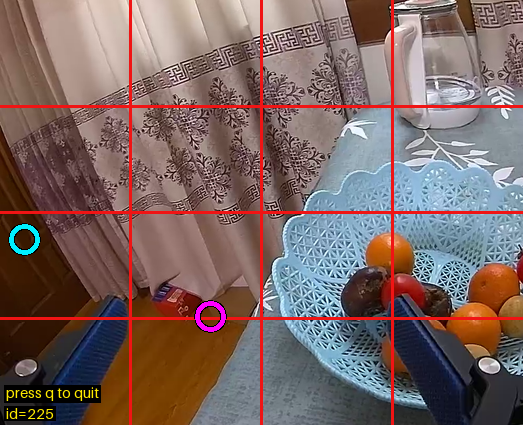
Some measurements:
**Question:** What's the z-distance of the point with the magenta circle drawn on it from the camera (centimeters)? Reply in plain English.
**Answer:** Approximately 125.6 centimetres.

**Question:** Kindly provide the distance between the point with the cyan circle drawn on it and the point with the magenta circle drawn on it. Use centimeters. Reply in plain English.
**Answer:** Somewhere around 100.2 centimetres.

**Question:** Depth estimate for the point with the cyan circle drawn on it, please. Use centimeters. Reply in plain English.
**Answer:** About 128.9 centimetres.

